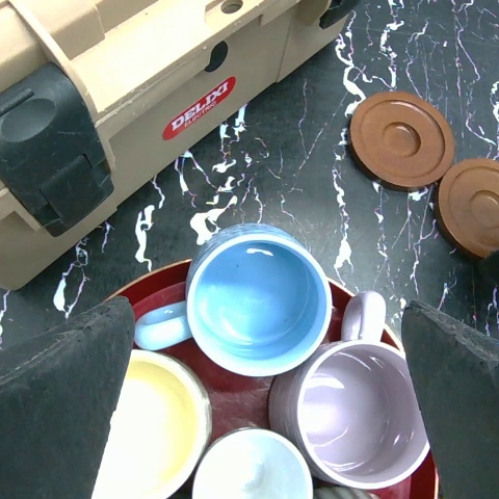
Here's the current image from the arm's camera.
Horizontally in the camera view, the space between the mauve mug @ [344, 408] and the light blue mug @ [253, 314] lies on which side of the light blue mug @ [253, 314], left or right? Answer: Right.
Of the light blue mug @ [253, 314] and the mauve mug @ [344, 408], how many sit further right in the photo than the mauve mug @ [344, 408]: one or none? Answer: None.
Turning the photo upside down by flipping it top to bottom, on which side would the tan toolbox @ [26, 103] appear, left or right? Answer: Left.
